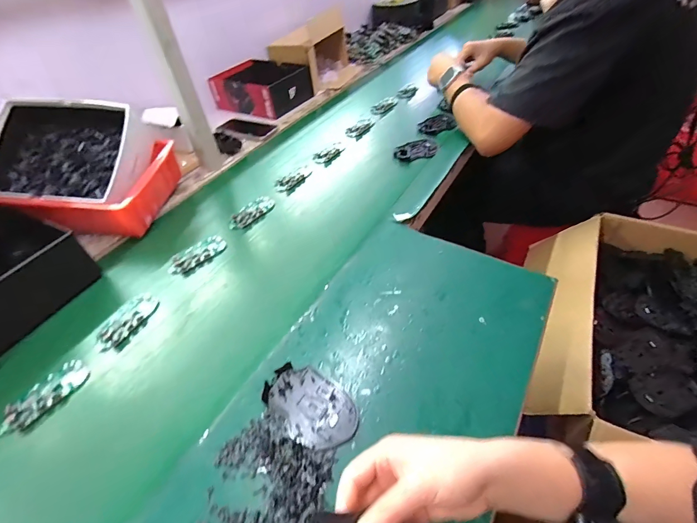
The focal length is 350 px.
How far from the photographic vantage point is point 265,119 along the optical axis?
0.980 metres

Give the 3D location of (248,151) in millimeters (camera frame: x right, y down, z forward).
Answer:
(-245, -270, 865)

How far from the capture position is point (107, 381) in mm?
467

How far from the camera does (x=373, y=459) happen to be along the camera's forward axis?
0.984ft

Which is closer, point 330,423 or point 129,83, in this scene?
point 330,423

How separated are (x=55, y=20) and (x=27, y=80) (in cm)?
13.7

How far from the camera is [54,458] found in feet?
1.337

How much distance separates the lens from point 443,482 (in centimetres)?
27.4

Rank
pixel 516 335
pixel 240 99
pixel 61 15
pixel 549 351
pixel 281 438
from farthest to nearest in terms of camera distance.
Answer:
1. pixel 240 99
2. pixel 61 15
3. pixel 549 351
4. pixel 516 335
5. pixel 281 438

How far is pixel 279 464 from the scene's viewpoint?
1.217 feet

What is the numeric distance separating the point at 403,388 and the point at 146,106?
0.921 m

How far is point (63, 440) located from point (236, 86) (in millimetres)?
878

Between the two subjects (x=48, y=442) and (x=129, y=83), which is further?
(x=129, y=83)

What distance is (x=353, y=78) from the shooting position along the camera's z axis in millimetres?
1171

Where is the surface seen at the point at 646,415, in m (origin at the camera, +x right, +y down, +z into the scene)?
(0.499, 0.258, 0.591)

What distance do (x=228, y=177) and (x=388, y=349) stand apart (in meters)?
0.592

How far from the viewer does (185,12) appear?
1.080 m

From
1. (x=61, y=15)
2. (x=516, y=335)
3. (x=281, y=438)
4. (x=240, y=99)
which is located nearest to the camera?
(x=281, y=438)

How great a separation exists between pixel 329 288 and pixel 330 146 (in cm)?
43.7

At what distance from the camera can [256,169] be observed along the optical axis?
0.832 meters

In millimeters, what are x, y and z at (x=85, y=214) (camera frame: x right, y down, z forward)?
(-466, -82, 623)

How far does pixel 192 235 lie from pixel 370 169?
0.399 metres

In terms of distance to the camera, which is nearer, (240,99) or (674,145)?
(674,145)
